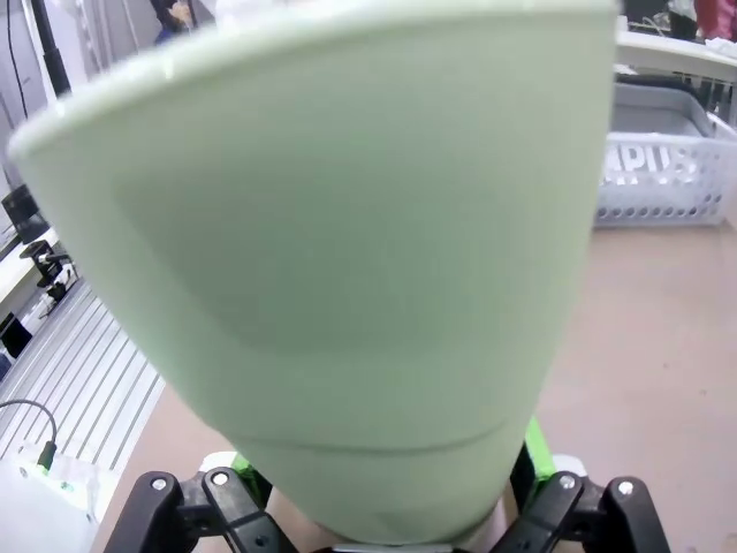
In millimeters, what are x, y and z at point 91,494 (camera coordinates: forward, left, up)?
(276, 231, -175)

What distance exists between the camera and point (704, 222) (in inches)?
8.18

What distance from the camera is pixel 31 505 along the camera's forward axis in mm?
204

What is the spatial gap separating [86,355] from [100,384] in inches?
2.61

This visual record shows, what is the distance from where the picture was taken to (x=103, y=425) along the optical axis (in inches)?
13.75

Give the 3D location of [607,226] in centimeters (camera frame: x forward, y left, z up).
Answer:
(23.9, -15.9, 4.1)

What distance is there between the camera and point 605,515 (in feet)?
0.259

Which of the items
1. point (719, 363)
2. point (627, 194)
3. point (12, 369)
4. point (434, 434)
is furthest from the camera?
point (12, 369)

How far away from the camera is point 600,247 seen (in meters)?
0.226

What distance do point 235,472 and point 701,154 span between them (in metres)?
0.297

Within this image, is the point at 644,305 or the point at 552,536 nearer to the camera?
the point at 552,536

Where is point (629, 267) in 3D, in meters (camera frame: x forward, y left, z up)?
(0.204, -0.151, 0.012)

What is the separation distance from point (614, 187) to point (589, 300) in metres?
0.087

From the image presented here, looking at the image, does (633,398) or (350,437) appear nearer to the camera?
(350,437)

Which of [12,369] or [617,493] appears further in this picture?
[12,369]

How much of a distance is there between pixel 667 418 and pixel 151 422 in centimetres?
25.7

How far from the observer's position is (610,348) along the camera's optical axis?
0.171 metres

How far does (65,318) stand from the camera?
1.628 feet

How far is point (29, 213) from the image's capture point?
0.502 meters

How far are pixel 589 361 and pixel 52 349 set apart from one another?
59.2 cm

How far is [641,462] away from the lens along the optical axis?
0.125 m

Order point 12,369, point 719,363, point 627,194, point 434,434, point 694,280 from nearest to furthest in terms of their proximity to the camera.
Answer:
point 434,434 < point 719,363 < point 694,280 < point 627,194 < point 12,369

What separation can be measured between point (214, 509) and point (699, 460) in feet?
0.548
